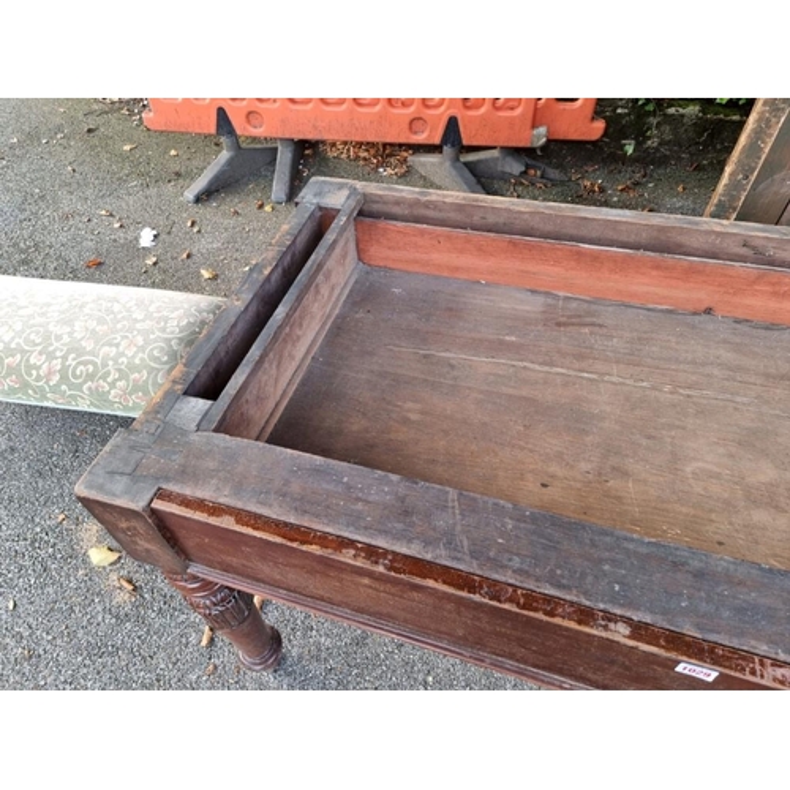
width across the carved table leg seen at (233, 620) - 0.11 m
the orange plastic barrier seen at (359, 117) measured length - 1.80 m
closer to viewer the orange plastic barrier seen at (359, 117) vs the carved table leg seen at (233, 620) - The carved table leg
